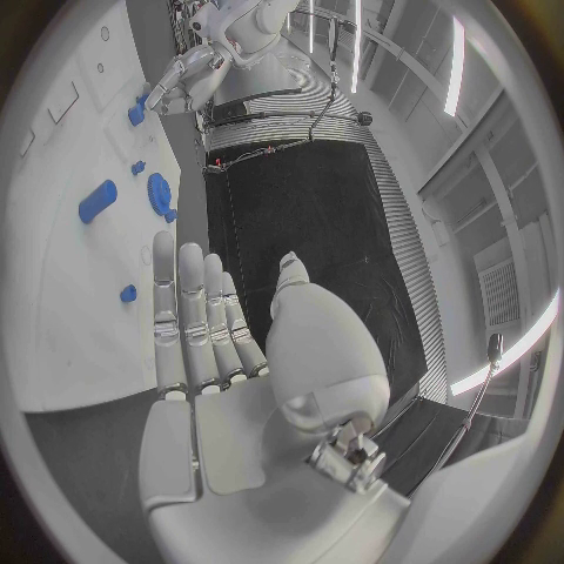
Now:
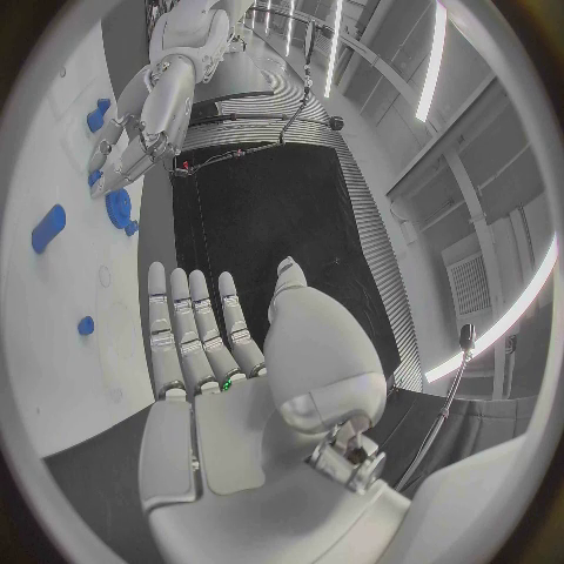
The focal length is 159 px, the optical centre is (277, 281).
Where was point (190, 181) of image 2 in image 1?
[222, 177]
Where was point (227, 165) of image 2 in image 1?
[257, 162]
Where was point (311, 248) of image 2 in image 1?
[341, 246]
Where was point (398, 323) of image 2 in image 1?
[427, 330]
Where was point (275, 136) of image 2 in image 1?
[304, 134]
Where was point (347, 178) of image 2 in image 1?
[377, 174]
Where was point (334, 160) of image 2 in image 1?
[363, 156]
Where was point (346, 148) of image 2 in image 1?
[375, 144]
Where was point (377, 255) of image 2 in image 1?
[408, 256]
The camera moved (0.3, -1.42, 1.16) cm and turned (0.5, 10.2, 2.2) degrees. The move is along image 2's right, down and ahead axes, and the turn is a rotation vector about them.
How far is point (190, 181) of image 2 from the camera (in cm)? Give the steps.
Same point in image 1: (222, 177)
Lens distortion: too large to triangulate
Estimated depth ≈ 93.3 cm
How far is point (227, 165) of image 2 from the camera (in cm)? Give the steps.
Same point in image 1: (257, 162)
Lens distortion: too large to triangulate
Estimated depth ≈ 101.0 cm
